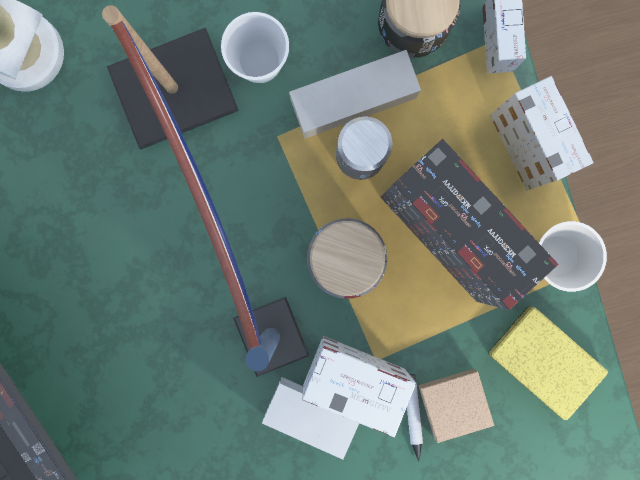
By my estimate, the point at (212, 179) is 1.3 m from the camera.
The depth at the jar near (347, 258) is 1.2 m.
Comparing the point at (629, 16) with the point at (533, 168), the object at greater depth is the point at (629, 16).
Relative to the camera, the box near (540, 135) sits at a depth of 1.1 m.
Measured in 3D, the distance from the jar near (347, 258) to the cup near (255, 46) is 0.3 m.
The cup near (255, 46) lies at roughly 1.3 m from the camera.
